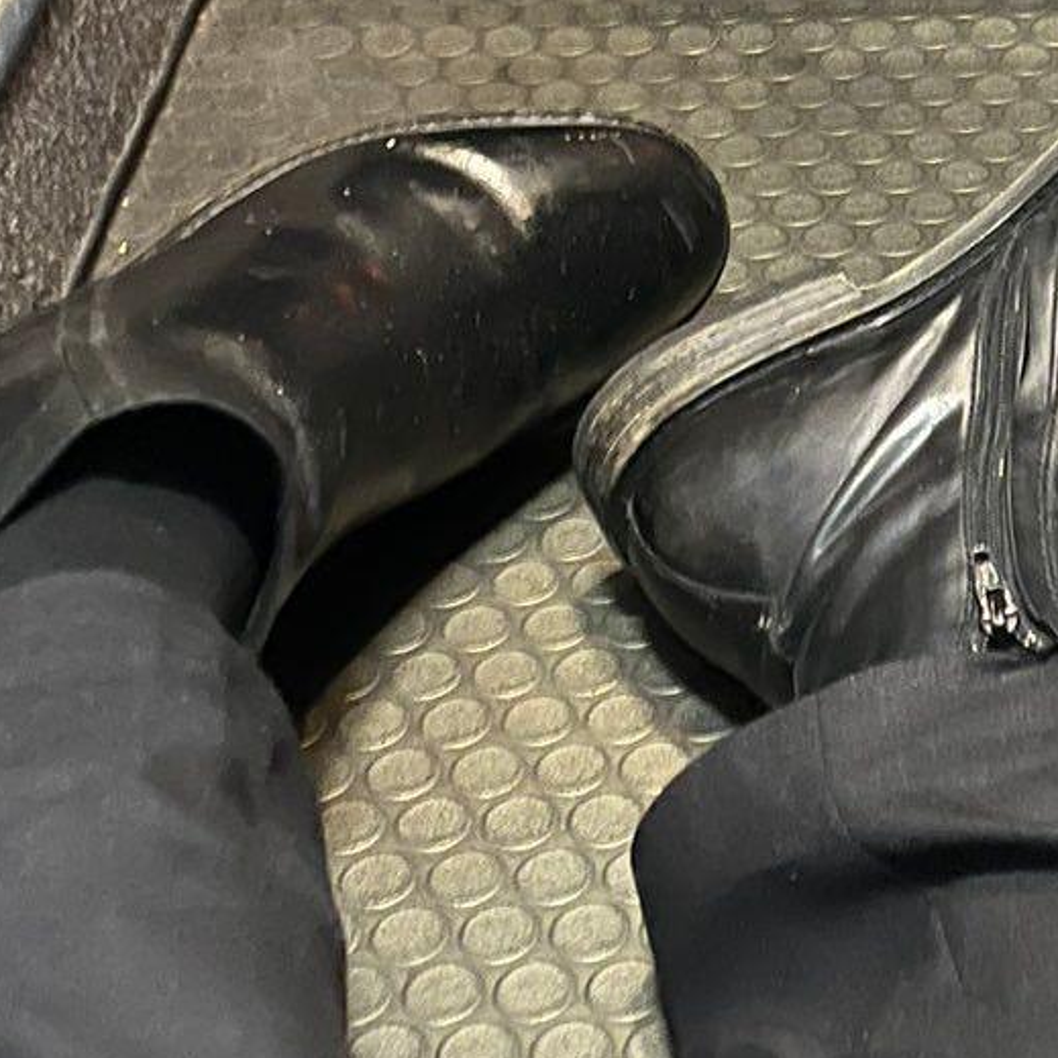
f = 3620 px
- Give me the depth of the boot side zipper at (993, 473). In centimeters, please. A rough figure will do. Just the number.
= 93
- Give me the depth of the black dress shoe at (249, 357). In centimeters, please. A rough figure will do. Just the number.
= 96
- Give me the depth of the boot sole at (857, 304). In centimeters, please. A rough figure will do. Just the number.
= 98
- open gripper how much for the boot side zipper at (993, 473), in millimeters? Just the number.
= 10
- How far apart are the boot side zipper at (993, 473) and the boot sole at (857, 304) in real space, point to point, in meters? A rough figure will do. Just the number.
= 0.08
